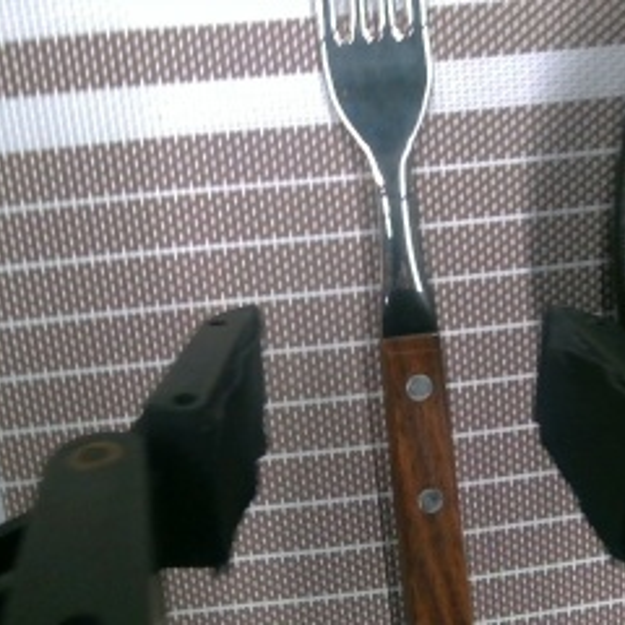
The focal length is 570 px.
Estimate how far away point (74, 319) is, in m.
0.131
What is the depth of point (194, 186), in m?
0.127
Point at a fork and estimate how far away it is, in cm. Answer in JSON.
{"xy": [376, 61], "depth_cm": 12.4}
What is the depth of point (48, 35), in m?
0.119
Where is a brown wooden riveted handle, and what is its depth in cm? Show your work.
Location: (417, 420)
Endpoints: (393, 485), (455, 477)
Apparent size = √((455 - 393)² + (485 - 477)²) = 63 px
True size ≈ 1.5 cm
Distance = focal length × true size / apparent size = 570 × 1.5 / 63 = 13.6 cm
